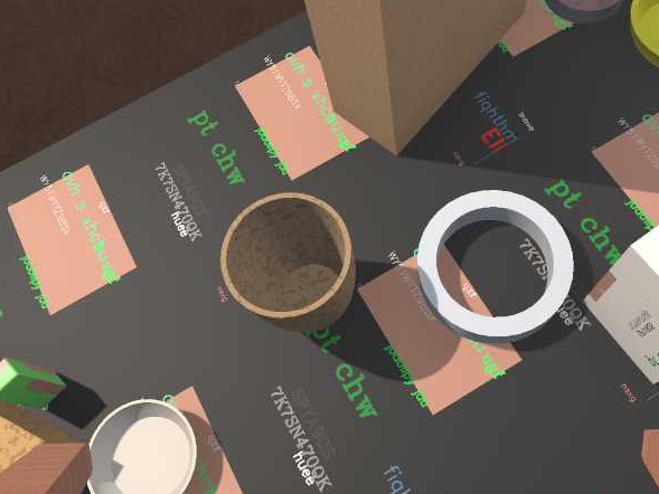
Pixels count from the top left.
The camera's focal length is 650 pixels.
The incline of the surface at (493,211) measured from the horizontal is 88°.
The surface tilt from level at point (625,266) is 90°.
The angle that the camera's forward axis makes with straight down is 21°.
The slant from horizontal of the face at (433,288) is 0°.
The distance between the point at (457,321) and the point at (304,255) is 113 mm.
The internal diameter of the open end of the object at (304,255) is 68 mm.
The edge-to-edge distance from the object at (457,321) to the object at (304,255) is 43 mm.
